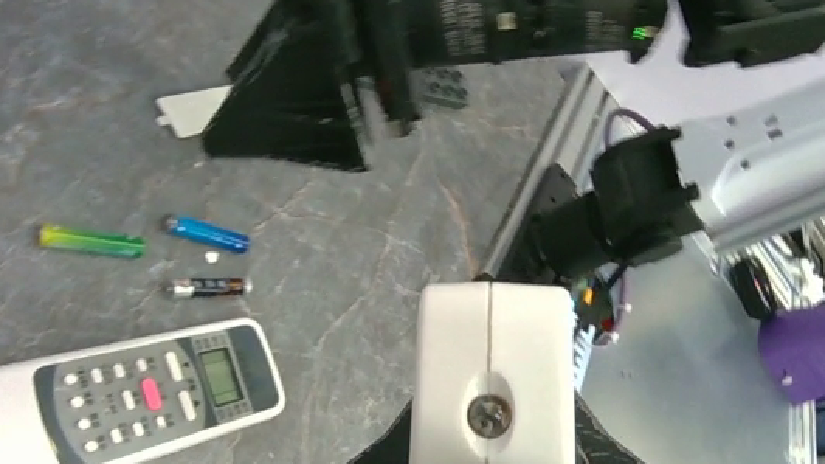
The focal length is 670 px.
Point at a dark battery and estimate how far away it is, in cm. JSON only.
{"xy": [207, 286], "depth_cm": 34.2}
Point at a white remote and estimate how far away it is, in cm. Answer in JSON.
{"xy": [2, 422], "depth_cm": 25.3}
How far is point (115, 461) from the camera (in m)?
0.28
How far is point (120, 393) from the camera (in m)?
0.29
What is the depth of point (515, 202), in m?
0.59
